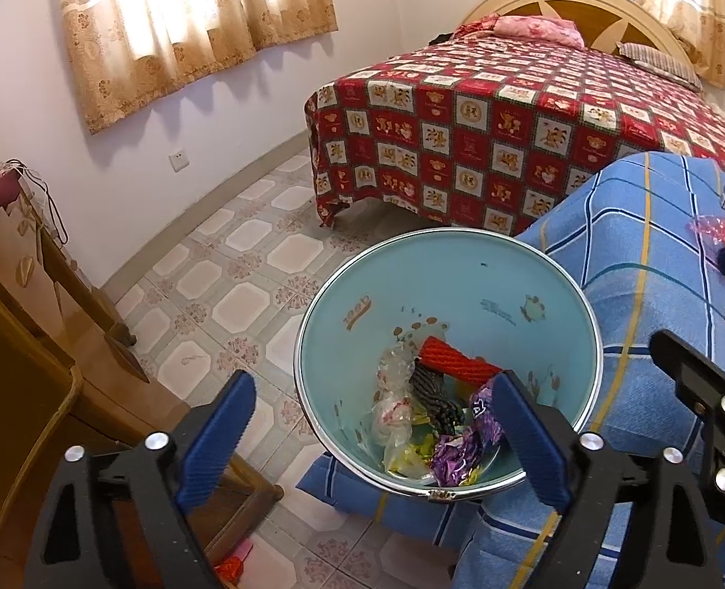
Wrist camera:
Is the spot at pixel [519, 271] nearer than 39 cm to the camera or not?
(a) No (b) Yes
b
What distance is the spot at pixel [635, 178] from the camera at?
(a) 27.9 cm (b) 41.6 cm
a
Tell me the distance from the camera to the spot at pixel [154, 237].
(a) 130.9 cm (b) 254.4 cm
a
